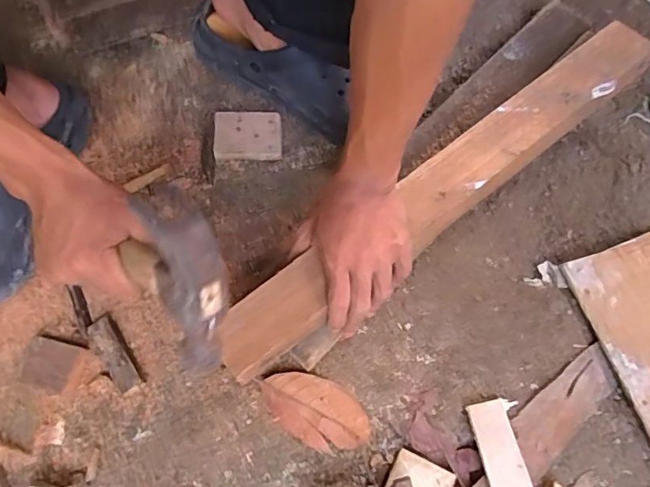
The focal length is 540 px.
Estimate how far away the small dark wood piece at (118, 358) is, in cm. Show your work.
Endpoints: (96, 320), (131, 390)
Actual size ≈ 8.0 cm
Size in pixels = √((131 - 96)² + (390 - 320)²) = 78 px
Depth = focal length · actual size / size in pixels = 540 · 8.0 / 78 = 55.4 cm
